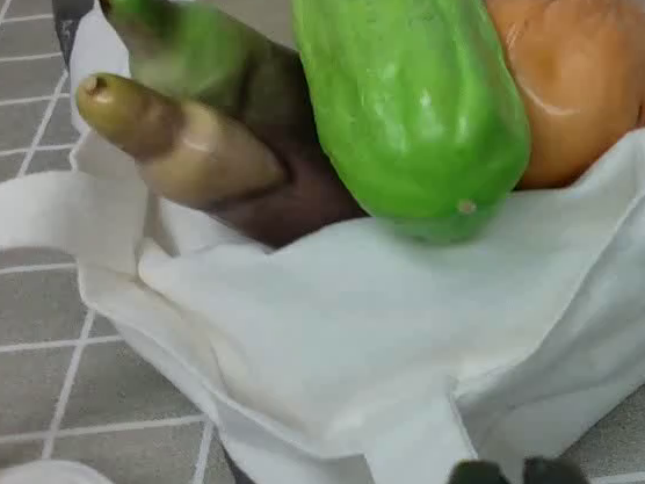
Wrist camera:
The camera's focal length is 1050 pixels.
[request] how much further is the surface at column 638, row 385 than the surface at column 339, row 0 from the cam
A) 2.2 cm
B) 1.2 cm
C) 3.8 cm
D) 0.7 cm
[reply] C
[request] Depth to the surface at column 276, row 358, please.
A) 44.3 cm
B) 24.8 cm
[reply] B
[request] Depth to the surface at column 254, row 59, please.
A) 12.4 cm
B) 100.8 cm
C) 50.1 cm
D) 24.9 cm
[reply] D
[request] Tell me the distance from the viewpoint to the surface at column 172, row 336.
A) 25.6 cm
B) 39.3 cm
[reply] A
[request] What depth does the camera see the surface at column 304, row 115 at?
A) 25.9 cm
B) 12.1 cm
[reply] A
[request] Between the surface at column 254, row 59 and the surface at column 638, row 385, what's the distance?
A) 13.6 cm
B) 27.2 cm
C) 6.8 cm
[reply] A
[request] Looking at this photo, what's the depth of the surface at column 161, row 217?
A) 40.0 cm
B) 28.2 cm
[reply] B
